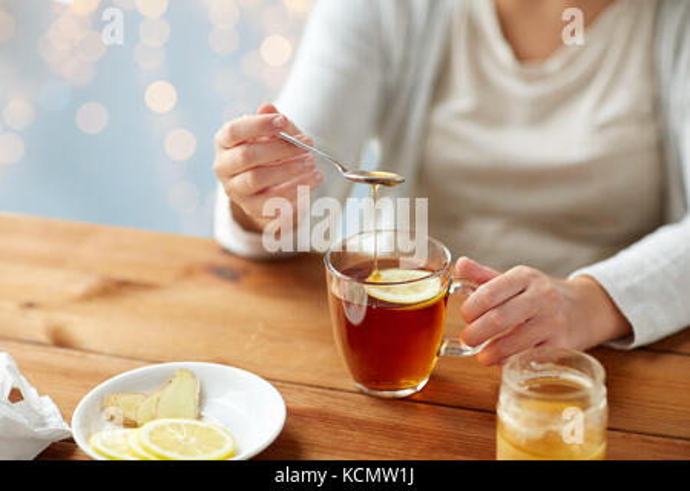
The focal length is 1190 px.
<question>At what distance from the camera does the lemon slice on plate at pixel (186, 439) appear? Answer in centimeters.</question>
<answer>74.7</answer>
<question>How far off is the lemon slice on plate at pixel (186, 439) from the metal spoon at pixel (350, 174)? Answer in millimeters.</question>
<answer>246</answer>
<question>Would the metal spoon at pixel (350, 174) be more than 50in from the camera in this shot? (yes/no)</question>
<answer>no</answer>
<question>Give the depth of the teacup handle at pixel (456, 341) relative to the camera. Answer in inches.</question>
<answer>32.9</answer>
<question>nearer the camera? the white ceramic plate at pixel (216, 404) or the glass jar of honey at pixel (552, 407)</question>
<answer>glass jar of honey</answer>
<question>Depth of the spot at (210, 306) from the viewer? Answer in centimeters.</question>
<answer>95.6</answer>
